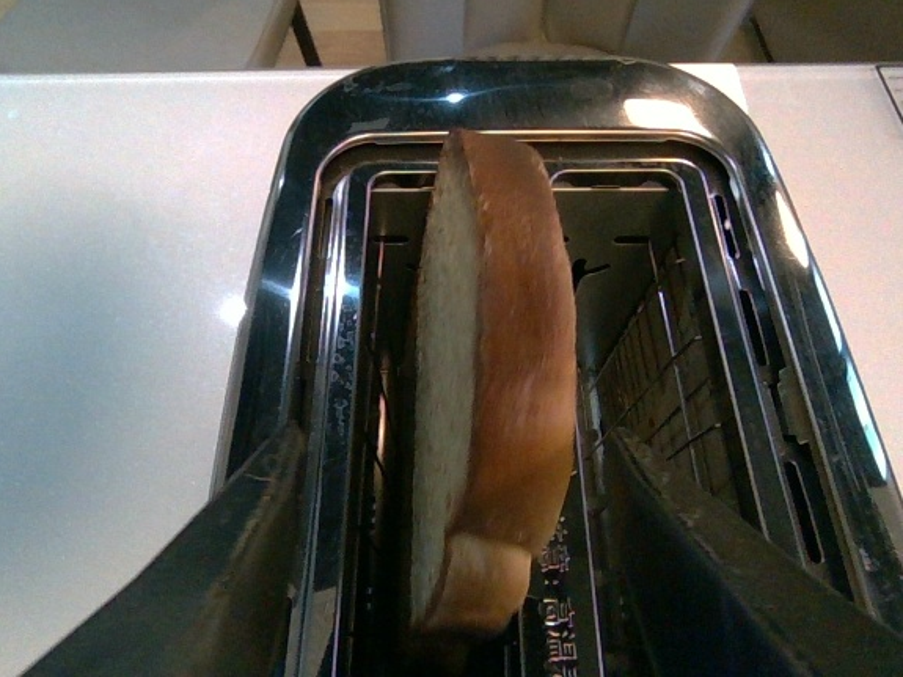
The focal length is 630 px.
**How far laterally do the gripper fingers have to travel to be aligned with the bread at [495, 363], in centimetres?**
Estimate: 0.8cm right.

**Forward distance along the approach axis, fingertips to the bread at [495, 363], in centimetres?**
0.9cm from the fingertips.

